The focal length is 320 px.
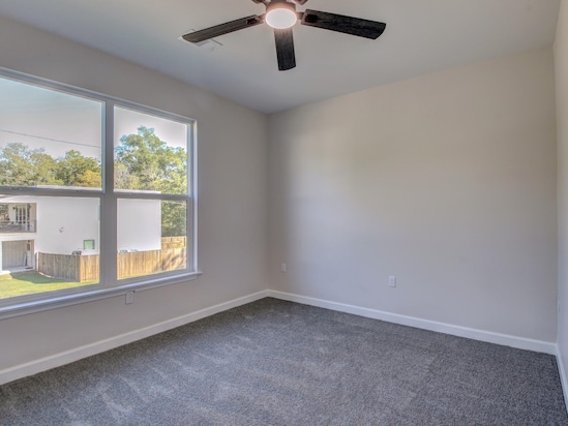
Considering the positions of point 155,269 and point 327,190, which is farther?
point 327,190

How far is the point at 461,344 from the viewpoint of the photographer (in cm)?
289

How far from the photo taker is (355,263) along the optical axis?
3.82 m

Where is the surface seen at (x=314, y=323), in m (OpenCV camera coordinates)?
(0.34, 1.23, 3.53)

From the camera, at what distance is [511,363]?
251 cm

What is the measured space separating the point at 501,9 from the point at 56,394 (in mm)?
4107

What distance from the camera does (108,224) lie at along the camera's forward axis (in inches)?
119

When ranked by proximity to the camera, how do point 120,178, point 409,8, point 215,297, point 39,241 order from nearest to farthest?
point 409,8
point 39,241
point 120,178
point 215,297

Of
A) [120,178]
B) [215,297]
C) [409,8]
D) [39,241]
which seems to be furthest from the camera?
[215,297]

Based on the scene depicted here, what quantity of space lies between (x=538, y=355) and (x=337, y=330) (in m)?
1.74

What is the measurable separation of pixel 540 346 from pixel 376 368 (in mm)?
1523

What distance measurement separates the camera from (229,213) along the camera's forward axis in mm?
4141

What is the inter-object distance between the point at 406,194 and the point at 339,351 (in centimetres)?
177

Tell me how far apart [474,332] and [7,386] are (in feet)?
12.7

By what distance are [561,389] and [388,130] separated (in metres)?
2.68

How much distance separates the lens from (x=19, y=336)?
2.46m

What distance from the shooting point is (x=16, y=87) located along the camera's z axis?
8.31ft

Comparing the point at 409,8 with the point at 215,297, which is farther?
the point at 215,297

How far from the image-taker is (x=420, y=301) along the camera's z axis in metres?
3.35

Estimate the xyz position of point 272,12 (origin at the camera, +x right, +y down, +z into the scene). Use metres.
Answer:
(-0.06, -1.13, 1.79)

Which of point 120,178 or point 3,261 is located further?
point 120,178

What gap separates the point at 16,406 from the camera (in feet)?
6.87

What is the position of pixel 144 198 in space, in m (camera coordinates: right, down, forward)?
(-1.43, -0.15, 3.32)
